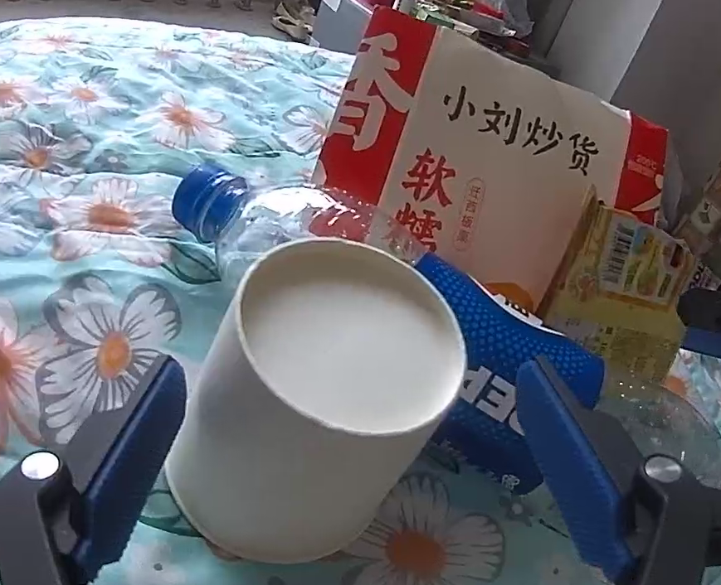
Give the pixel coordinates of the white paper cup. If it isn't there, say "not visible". (320, 400)
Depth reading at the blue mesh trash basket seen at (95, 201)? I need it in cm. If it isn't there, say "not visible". not visible
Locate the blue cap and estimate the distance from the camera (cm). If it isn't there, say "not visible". (212, 201), 20 centimetres
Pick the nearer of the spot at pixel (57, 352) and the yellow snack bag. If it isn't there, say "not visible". spot at pixel (57, 352)
